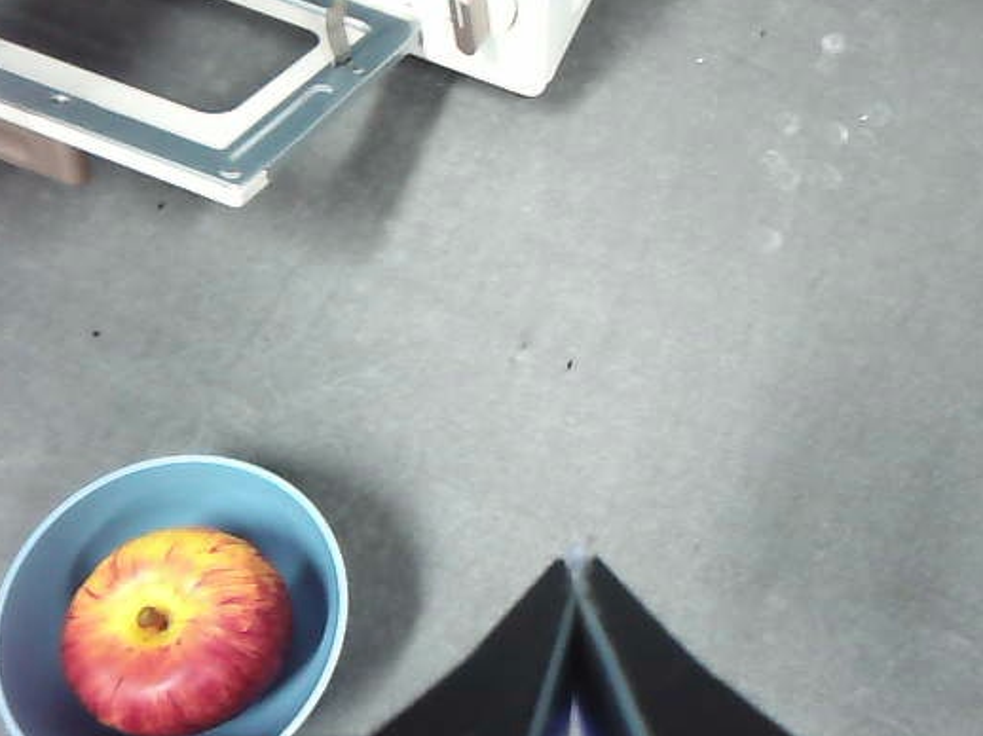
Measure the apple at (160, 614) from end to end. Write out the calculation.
True size ≈ 7.2 cm
Edges: (110, 554), (240, 710)
Size in pixels = √((240 − 110)² + (710 − 554)²) = 203 px
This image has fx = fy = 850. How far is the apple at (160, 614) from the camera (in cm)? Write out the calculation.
Distance = focal length × true size / size in pixels = 850 × 7.2 / 203 = 30.1 cm
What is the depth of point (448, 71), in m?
0.47
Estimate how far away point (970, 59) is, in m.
0.50
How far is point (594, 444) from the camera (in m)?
0.40
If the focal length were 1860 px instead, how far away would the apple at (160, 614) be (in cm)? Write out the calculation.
Distance = focal length × true size / size in pixels = 1860 × 7.2 / 203 = 66.0 cm
